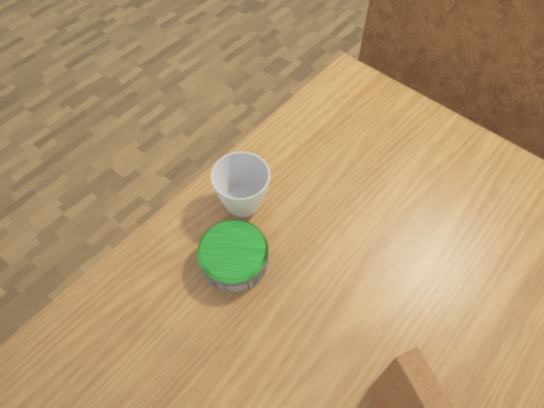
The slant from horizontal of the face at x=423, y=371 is 0 degrees.
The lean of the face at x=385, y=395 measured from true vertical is 0 degrees.
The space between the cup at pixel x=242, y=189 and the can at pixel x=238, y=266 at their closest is 0.013 m.
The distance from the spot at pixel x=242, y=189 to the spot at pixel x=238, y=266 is 0.131 m.
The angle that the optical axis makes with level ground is 57 degrees.
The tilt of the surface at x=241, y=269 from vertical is 90 degrees.
